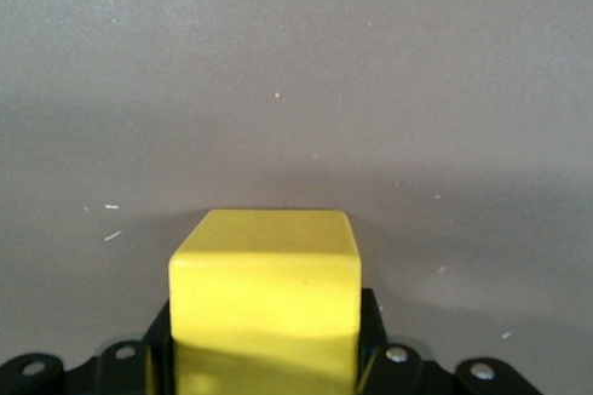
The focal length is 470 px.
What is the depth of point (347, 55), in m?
0.160
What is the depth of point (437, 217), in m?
0.166
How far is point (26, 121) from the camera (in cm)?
16.4
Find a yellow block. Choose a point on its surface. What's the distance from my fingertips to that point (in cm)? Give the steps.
Where the fingertips would meet: pixel (277, 314), depth ≈ 16.4 cm
Yellow block: pixel (263, 302), depth ≈ 12.1 cm
Forward = object depth − fingertip depth = 12.1 − 16.4 = -4.3 cm
Right of the fingertips ≈ -0.1 cm
Down from the fingertips ≈ -1.9 cm
Distance = √(forward² + right² + down²) = √((-4.3)² + (-0.1)² + (-1.9)²) = 4.7 cm
